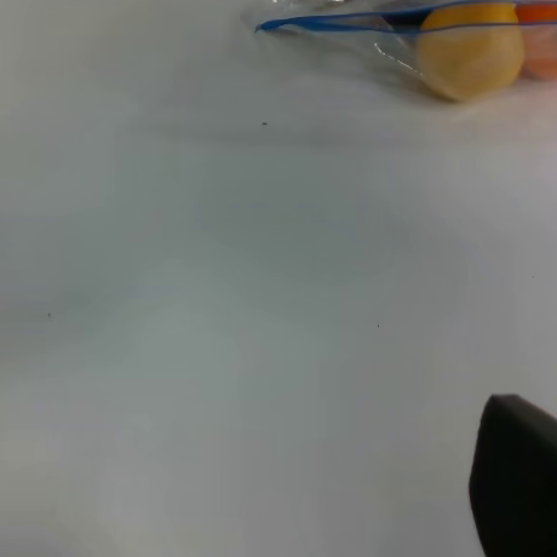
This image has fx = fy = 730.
Pushed sideways the short way to the frame's border, which border does the bag seen at (465, 33) hit, right or left?

right

Starting from the centre of the picture, which direction leads away from the bag seen at (465, 33), right or left?

left

